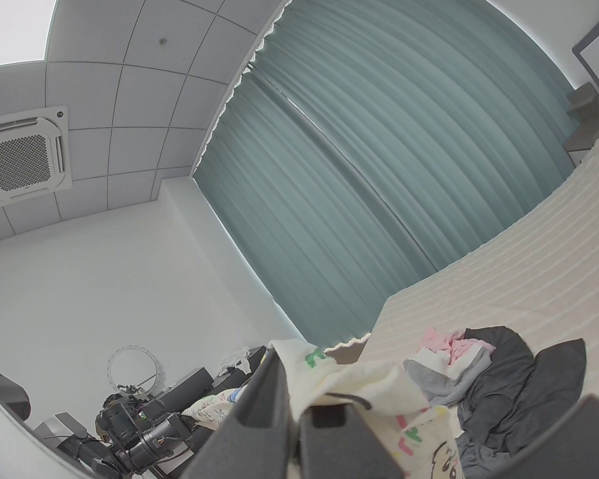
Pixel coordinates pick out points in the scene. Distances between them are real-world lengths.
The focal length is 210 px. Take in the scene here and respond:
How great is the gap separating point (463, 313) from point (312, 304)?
166.1 centimetres

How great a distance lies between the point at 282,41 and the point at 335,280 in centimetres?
232.2

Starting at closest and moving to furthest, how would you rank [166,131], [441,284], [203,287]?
[441,284] < [166,131] < [203,287]

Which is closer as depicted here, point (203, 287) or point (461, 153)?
point (461, 153)

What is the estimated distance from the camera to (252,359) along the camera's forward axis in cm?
194.1

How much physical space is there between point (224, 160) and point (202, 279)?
4.724 ft

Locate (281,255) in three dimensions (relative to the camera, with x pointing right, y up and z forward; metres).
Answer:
(-0.190, -0.172, 2.265)

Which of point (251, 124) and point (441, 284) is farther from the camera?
point (251, 124)

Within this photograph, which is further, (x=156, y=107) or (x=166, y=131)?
(x=166, y=131)

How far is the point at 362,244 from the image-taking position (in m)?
1.75

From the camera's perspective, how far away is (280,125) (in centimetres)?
181.6

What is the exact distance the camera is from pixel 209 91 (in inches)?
71.26

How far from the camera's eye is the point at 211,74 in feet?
5.40

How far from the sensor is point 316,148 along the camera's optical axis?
1.71m

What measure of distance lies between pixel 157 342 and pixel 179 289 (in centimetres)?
63.4

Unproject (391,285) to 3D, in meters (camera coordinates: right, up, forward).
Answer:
(0.775, -0.386, 1.714)

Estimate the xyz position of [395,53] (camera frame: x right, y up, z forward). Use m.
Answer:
(0.707, 1.315, 1.145)

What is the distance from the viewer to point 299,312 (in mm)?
2368

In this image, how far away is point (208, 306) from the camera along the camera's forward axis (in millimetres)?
2299

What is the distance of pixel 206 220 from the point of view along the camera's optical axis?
2.50 metres

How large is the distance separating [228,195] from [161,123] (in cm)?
110.2

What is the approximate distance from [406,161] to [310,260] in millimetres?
1219

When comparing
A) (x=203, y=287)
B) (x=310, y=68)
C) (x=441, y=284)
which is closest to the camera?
(x=441, y=284)
